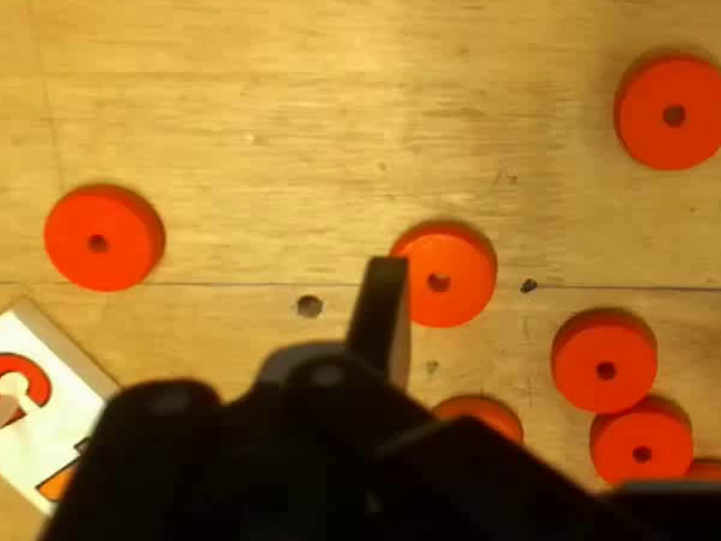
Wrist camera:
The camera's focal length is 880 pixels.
With the gripper opened to 3 inches, will the red holed disc near (104, 235) fit between the fingers? Write 1 for yes and 0 for no. 1
Guess how far the red holed disc near (104, 235) is from the lens. Round it. Answer in a sentence. The red holed disc near (104, 235) sits 11 inches from the camera.
